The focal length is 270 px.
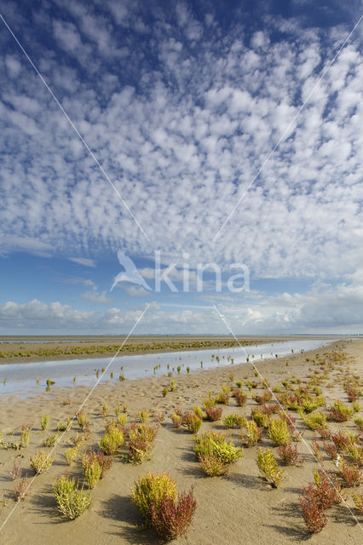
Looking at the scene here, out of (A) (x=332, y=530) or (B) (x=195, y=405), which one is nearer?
(A) (x=332, y=530)

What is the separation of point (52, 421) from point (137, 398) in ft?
16.0

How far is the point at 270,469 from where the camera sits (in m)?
6.34

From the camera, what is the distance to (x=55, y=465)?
710 centimetres

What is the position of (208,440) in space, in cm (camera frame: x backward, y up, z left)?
(-774, -484, -77)

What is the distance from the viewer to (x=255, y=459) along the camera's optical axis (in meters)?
7.09

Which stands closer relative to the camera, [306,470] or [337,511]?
[337,511]

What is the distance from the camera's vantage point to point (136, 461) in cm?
735

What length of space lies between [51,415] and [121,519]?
773 centimetres

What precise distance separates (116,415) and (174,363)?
20.5m

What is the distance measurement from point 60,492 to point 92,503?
78 cm

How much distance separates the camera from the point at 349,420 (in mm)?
10781

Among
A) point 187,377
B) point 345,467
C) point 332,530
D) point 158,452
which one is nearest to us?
point 332,530

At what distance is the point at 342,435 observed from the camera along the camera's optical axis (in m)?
8.45

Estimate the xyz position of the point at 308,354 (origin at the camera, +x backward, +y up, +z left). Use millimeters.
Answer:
(-43000, -13134, -20212)

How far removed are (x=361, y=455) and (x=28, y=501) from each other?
8.20 m

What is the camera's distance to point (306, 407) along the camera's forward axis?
11703 millimetres

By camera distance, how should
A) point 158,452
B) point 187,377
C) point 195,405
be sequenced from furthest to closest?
point 187,377 > point 195,405 > point 158,452

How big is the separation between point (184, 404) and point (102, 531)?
29.8 feet

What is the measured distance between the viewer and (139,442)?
773 centimetres

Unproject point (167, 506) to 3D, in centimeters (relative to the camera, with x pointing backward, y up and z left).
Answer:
(-471, -410, 25)

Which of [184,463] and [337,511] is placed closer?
[337,511]

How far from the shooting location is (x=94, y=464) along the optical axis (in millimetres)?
6340
